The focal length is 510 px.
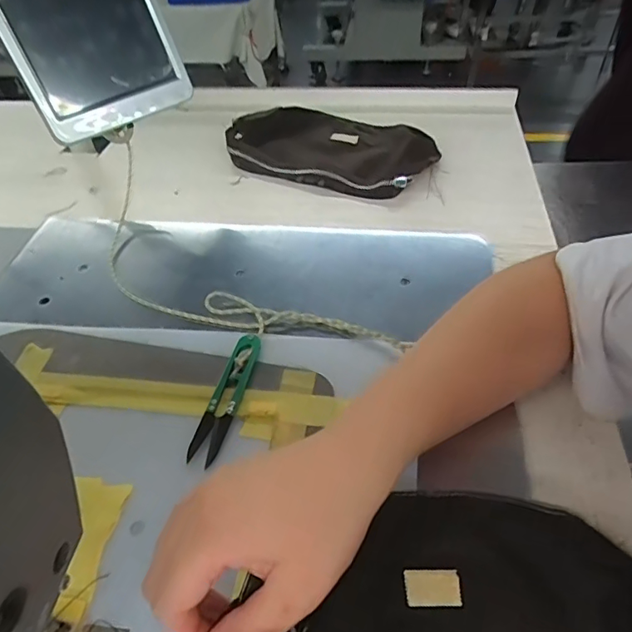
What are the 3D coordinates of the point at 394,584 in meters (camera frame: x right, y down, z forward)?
(0.042, 0.145, 0.275)

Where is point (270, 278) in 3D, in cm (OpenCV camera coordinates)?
(-4.2, -3.4, 47.0)

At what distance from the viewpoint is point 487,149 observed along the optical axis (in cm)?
63.1

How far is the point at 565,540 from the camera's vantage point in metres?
0.283

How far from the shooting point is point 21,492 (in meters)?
0.157

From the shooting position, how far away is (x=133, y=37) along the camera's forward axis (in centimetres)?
50.5

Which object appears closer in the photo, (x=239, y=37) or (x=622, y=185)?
(x=622, y=185)

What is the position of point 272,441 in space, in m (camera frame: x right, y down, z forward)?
(-0.030, 0.085, 0.346)

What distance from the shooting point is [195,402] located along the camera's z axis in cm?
36.6

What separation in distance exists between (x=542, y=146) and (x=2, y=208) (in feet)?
6.405

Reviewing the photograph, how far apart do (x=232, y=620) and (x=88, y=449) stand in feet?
0.608

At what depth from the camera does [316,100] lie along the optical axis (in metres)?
0.743

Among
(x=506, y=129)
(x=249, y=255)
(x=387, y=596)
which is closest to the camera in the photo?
(x=387, y=596)

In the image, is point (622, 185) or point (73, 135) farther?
point (622, 185)

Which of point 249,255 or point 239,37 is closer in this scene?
point 249,255

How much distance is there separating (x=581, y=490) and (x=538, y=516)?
53 millimetres

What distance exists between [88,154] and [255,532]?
0.637 meters

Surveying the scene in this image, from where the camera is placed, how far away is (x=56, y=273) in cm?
48.5

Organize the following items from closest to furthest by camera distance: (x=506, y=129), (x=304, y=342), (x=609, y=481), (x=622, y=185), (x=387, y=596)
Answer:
(x=387, y=596)
(x=609, y=481)
(x=304, y=342)
(x=506, y=129)
(x=622, y=185)

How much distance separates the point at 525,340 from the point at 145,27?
465 millimetres

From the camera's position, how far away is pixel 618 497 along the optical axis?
31.9cm

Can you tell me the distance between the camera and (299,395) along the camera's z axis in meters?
0.365

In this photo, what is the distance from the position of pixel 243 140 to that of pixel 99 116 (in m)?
0.197
